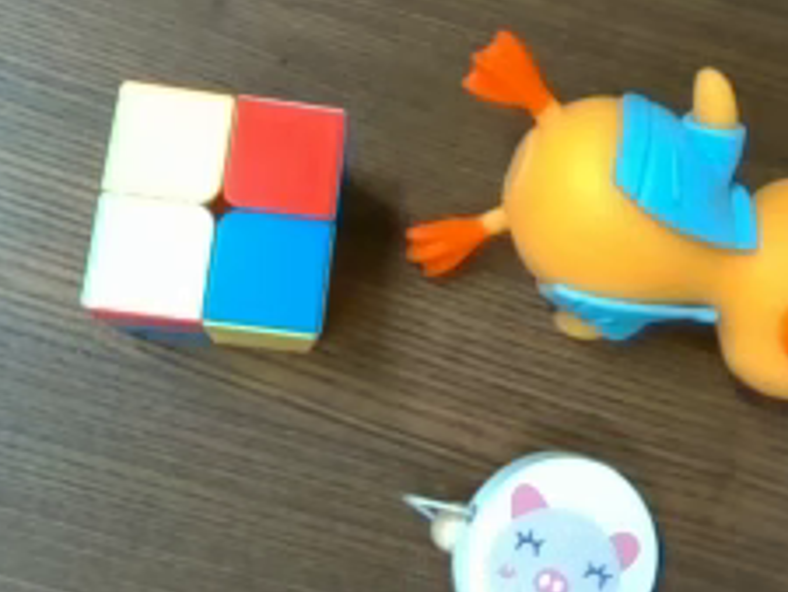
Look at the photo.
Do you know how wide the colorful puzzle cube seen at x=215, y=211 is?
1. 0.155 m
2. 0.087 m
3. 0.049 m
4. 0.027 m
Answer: 3
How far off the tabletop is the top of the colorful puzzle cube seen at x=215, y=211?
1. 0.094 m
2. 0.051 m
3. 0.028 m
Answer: 2
